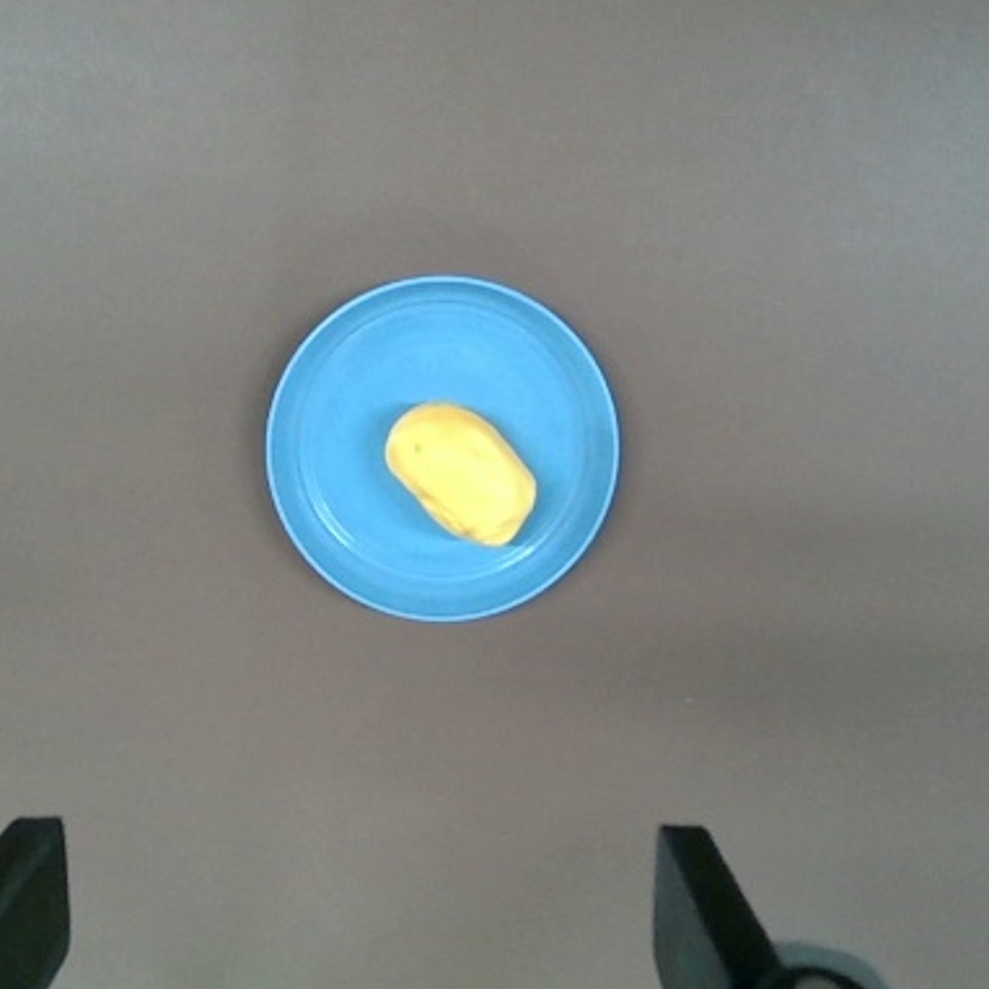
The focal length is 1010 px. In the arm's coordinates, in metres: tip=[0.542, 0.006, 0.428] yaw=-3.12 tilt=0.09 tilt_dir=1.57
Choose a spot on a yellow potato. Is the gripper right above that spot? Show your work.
Yellow potato: pixel (449, 454)
Where the gripper would land: (410, 445)
Offset right in the image: about 0.021 m
Offset up in the image: about -0.004 m
Image right, in the arm's axes = (cos(yaw), sin(yaw)) = (cos(-3.12), sin(-3.12)) = (-1.000, -0.022)
Image up, in the arm's axes = (-sin(yaw), cos(yaw)) = (0.022, -1.000)
Move = offset right * image right + offset up * image up = 0.021 * (-1.000, -0.022) + (-0.004) * (0.022, -1.000) = (-0.021, 0.004) m
Target = tip + move = (0.542, 0.006) + (-0.021, 0.004) = (0.521, 0.010) m
Distance to move = sqrt((-0.021)^2 + 0.004^2) = 0.021 m
Lined up (within 0.02 m)? 0.021 >= 0.02, so no
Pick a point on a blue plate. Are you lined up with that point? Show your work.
Blue plate: pixel (433, 337)
Where the gripper would land: (410, 445)
Offset right in the image: about 0.014 m
Offset up in the image: about 0.056 m
Image right, in the arm's axes = (cos(yaw), sin(yaw)) = (cos(-3.12), sin(-3.12)) = (-1.000, -0.022)
Image up, in the arm's axes = (-sin(yaw), cos(yaw)) = (0.022, -1.000)
Move = offset right * image right + offset up * image up = 0.014 * (-1.000, -0.022) + 0.056 * (0.022, -1.000) = (-0.013, -0.056) m
Target = tip + move = (0.542, 0.006) + (-0.013, -0.056) = (0.529, -0.050) m
Distance to move = sqrt((-0.013)^2 + (-0.056)^2) = 0.057 m
Lined up (within 0.02 m)? 0.057 >= 0.02, so no
